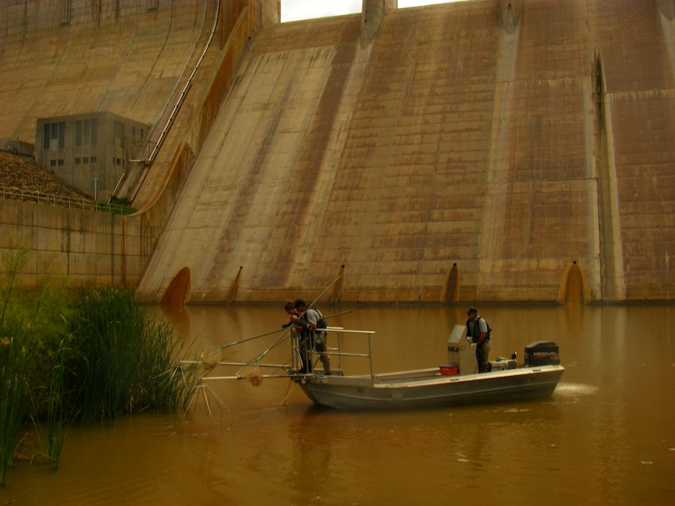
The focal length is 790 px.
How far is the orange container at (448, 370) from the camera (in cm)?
973.4
